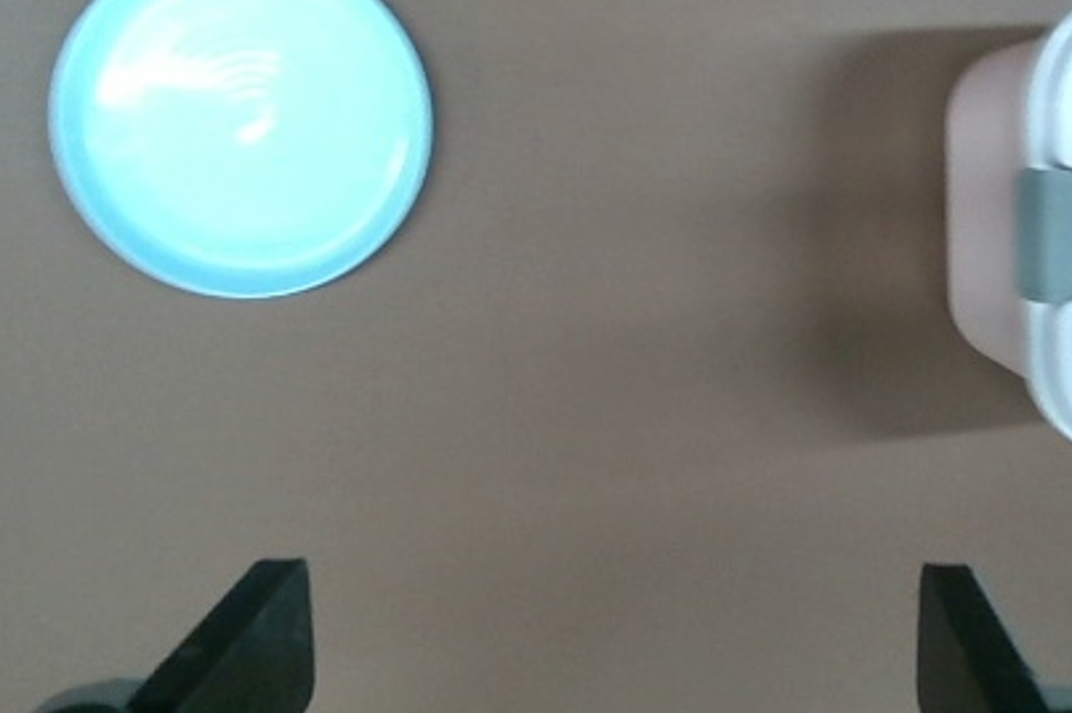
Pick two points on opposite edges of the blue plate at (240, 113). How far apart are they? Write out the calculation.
Actual size ≈ 19.0 cm
Edge pixels: (51, 119), (432, 119)
Apparent size = 432 - 51 = 381 px
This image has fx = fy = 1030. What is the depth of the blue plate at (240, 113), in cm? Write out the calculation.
Depth = focal length * actual size / apparent size = 1030 * 19.0 / 381 = 51.4 cm
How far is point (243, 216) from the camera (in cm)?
55.5
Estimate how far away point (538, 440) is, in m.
0.61
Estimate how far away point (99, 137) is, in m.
0.53
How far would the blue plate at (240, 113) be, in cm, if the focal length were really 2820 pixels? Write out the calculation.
Depth = focal length * actual size / apparent size = 2820 * 19.0 / 381 = 140.6 cm
